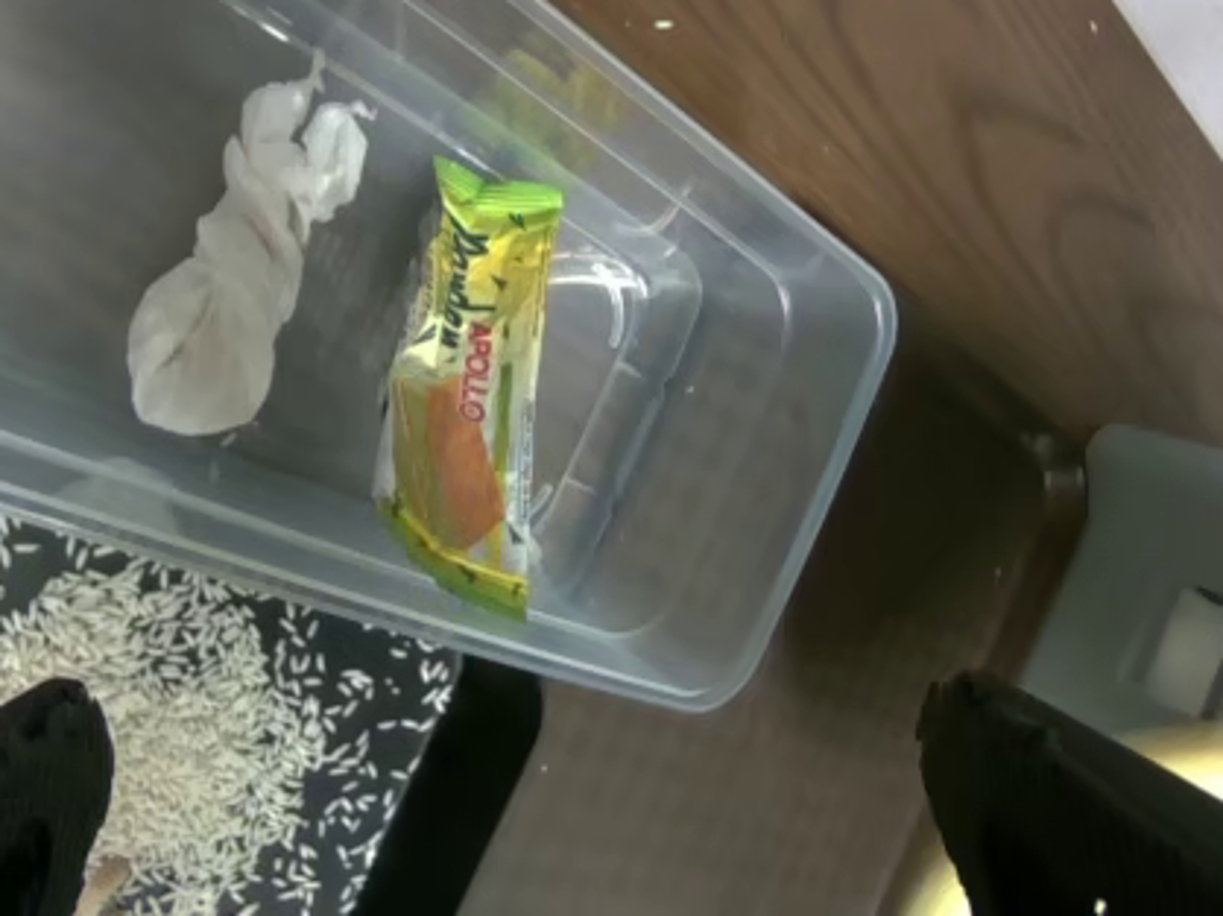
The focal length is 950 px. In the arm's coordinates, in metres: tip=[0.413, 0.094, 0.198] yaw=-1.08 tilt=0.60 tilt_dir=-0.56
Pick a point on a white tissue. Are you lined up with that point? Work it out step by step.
White tissue: at (217, 302)
Spot straight below the gripper: (155, 418)
Offset right in the image ~ 0.016 m
Offset up in the image ~ 0.029 m
Image right, in the arm's axes = (cos(yaw), sin(yaw)) = (cos(-1.08), sin(-1.08)) = (0.471, -0.882)
Image up, in the arm's axes = (-sin(yaw), cos(yaw)) = (0.882, 0.471)
Move = offset right * image right + offset up * image up = 0.016 * (0.471, -0.882) + 0.029 * (0.882, 0.471) = (0.033, 0.000) m
New position = tip + move = (0.413, 0.094) + (0.033, 0.000) = (0.446, 0.094) m
Length of the move = sqrt(0.033**2 + 0.000**2) = 0.033 m
Lined up (within 0.02 m)? 0.033 >= 0.02, so no
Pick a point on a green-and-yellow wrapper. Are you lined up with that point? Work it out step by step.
Green-and-yellow wrapper: at (463, 373)
Spot straight below the gripper: (155, 418)
Offset right in the image ~ 0.076 m
Offset up in the image ~ 0.009 m
Image right, in the arm's axes = (cos(yaw), sin(yaw)) = (cos(-1.08), sin(-1.08)) = (0.471, -0.882)
Image up, in the arm's axes = (-sin(yaw), cos(yaw)) = (0.882, 0.471)
Move = offset right * image right + offset up * image up = 0.076 * (0.471, -0.882) + 0.009 * (0.882, 0.471) = (0.044, -0.063) m
New position = tip + move = (0.413, 0.094) + (0.044, -0.063) = (0.457, 0.031) m
Length of the move = sqrt(0.044**2 + (-0.063)**2) = 0.077 m
Lined up (within 0.02 m)? 0.077 >= 0.02, so no
